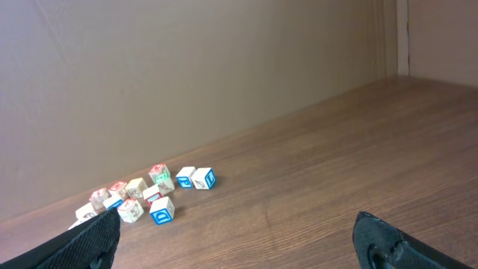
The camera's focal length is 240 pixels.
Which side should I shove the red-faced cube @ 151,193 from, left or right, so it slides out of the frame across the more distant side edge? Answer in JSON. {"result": "left"}
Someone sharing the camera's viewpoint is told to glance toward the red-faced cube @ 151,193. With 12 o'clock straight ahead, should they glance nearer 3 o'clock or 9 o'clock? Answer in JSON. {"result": "9 o'clock"}
